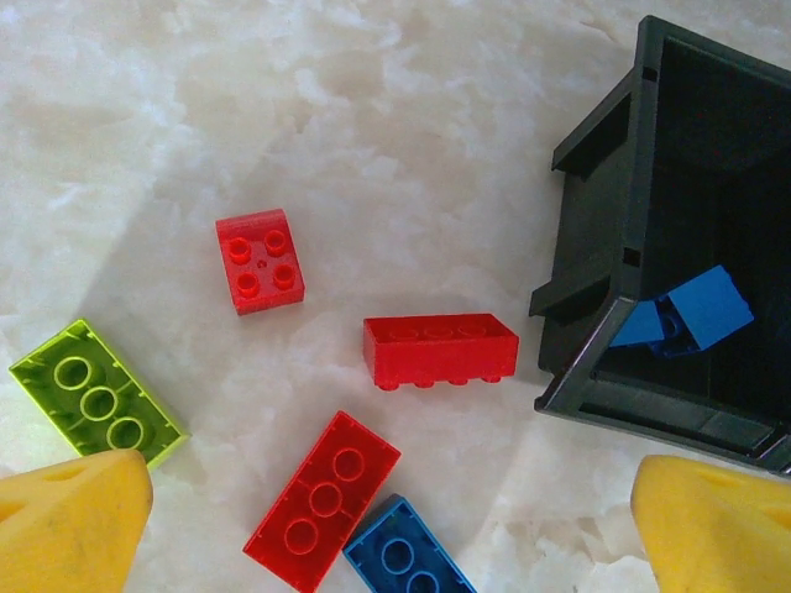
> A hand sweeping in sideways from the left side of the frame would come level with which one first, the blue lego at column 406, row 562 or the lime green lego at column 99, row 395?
the lime green lego
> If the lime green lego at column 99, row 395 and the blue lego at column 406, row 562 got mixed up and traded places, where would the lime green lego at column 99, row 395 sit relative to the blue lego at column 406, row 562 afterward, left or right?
right
